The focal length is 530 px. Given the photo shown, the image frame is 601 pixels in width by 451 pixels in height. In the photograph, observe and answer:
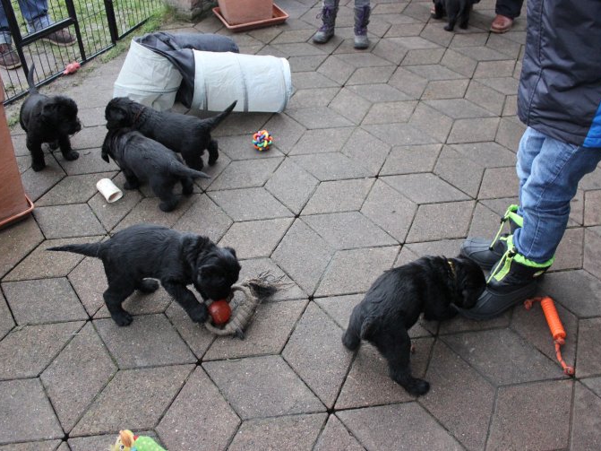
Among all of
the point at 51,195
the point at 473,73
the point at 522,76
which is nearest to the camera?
the point at 522,76

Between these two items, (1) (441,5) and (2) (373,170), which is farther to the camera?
(1) (441,5)

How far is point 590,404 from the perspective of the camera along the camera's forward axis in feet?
8.74

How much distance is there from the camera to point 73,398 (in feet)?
8.86

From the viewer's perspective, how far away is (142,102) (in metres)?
4.35

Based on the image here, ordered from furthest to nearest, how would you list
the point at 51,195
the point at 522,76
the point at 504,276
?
the point at 51,195
the point at 504,276
the point at 522,76

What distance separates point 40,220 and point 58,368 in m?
1.30

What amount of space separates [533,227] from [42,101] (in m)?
3.37

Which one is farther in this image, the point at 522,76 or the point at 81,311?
the point at 81,311

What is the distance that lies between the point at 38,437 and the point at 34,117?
2.28 meters

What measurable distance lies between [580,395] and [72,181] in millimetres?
3605

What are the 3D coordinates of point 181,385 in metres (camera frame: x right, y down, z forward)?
(-0.61, 0.83, 2.75)

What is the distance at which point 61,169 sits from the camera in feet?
13.6

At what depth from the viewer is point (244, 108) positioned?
454 centimetres

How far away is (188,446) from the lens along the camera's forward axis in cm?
252

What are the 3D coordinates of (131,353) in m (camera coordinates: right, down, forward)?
(-0.92, 0.70, 2.90)

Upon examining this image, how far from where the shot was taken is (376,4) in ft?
21.7

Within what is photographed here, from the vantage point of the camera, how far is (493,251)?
3.27 m

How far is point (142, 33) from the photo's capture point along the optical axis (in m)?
5.96

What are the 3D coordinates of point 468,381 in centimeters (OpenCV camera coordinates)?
(87, 80, 278)

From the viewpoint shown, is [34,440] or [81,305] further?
[81,305]

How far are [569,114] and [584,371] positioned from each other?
137 cm

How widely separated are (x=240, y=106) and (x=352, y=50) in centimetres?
175
